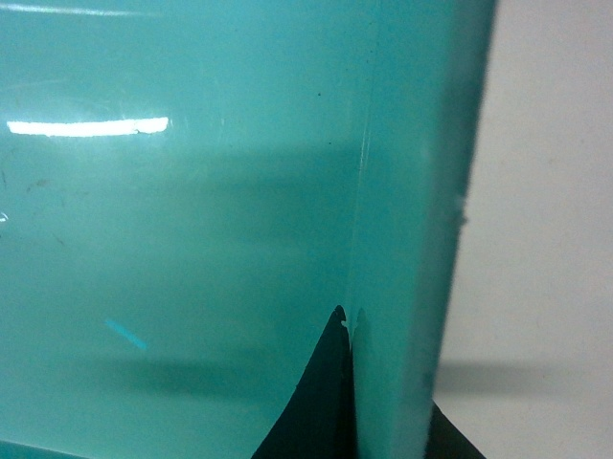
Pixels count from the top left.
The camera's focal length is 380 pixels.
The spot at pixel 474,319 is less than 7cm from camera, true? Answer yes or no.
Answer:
no
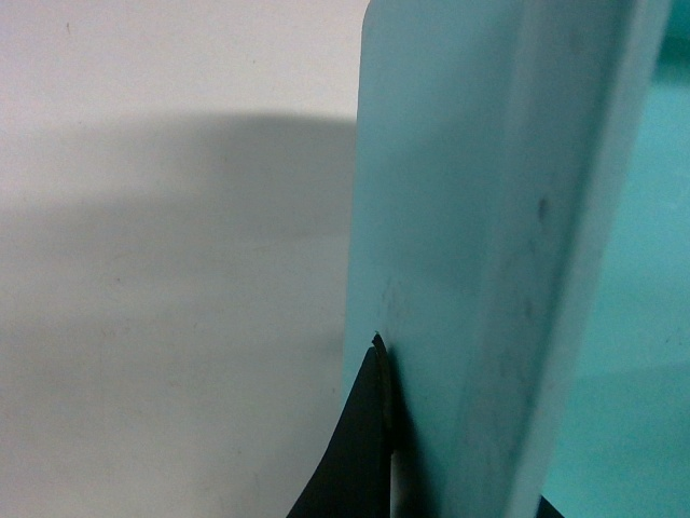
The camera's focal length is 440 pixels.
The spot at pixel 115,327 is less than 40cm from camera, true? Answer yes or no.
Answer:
yes
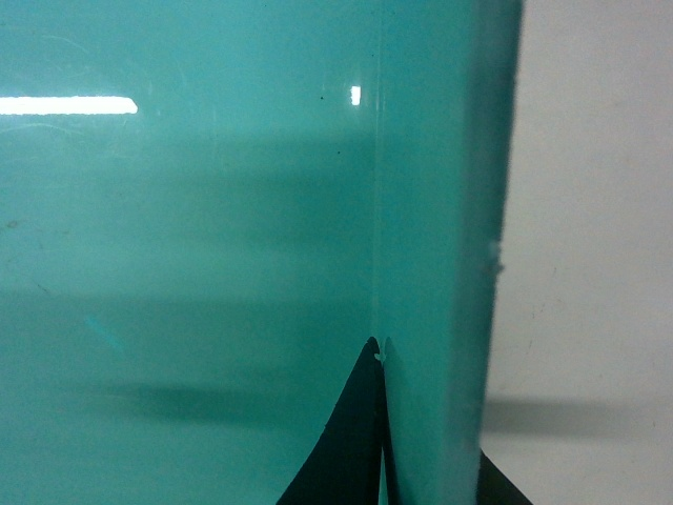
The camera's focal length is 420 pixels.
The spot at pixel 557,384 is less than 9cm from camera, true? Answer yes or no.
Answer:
no
